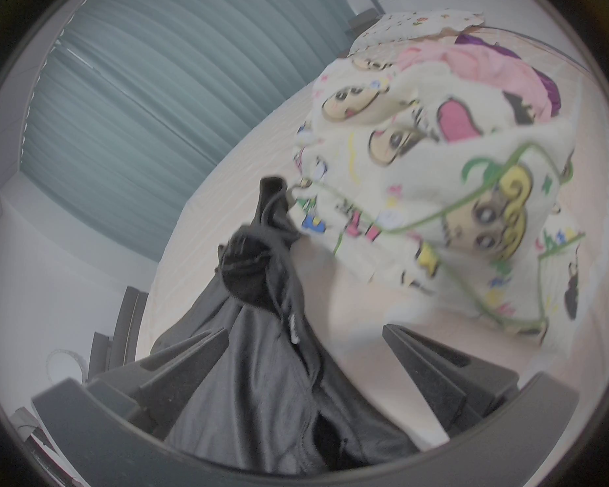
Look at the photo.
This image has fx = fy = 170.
Could you tell me how far apart point (163, 125) and point (370, 155) really are?
[1] 65.0 in
[2] 97.1 in
=> 1
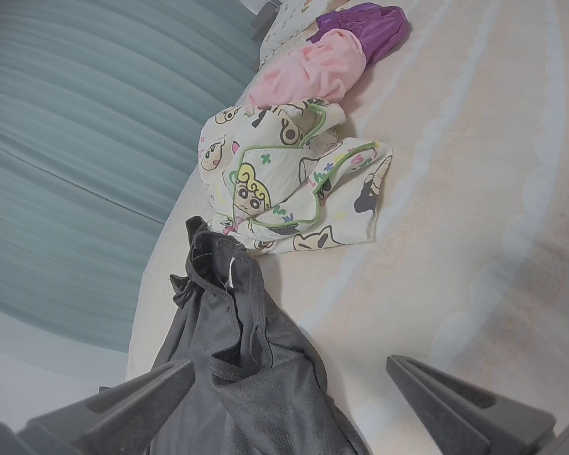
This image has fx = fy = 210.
Could you tell me how far apart point (460, 212) and point (299, 418) really are?
[1] 3.1 in
[2] 5.8 in
=> 2
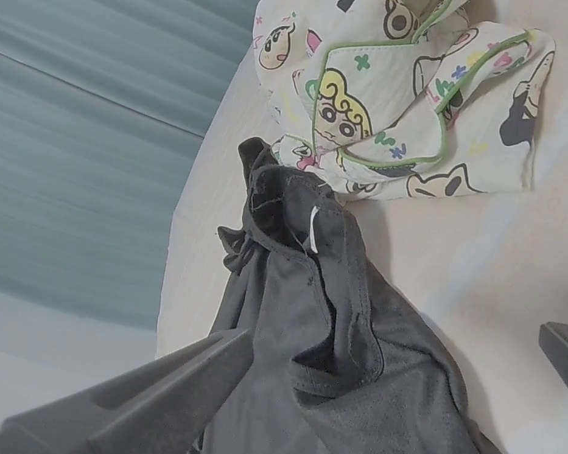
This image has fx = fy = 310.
Could you tell me how far apart point (307, 255) and point (123, 328) really are?
[1] 102.5 in
[2] 163.8 in
=> 1
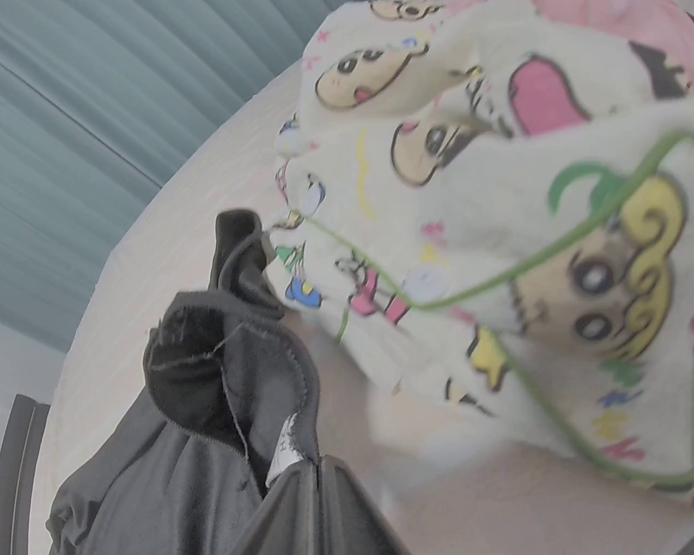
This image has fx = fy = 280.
Could you tell me how far apart point (67, 398) and point (103, 288) really are?
[1] 3.2 in
[2] 5.4 in
[3] 15.9 in
[4] 9.3 in
=> 3
